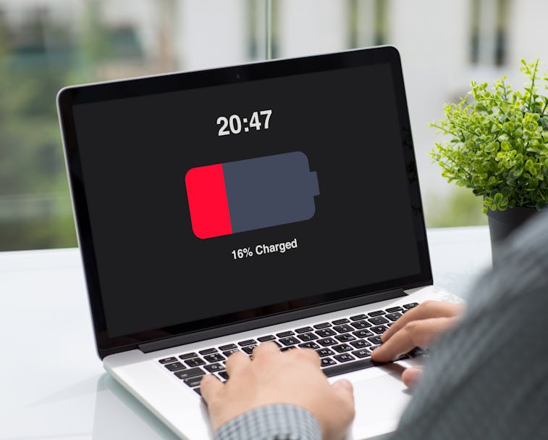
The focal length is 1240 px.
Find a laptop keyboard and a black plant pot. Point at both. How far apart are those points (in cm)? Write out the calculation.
Laptop keyboard: at (318, 337), depth: about 110.9 cm
Black plant pot: at (505, 226), depth: about 121.7 cm
Difference in the image plane: about 21.1 cm
Depth difference = 121.7 - 110.9 = 10.8 cm
Straight-line distance = sqrt(difference in the image plane^2 + depth difference^2) = sqrt(21.1^2 + 10.8^2) = 23.7 cm
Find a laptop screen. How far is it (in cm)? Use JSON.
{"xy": [242, 190], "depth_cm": 115.4}
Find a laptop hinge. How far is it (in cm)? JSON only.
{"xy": [268, 321], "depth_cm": 114.7}
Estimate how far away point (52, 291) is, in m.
1.29
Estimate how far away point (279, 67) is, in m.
1.17
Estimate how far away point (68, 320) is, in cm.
122.1
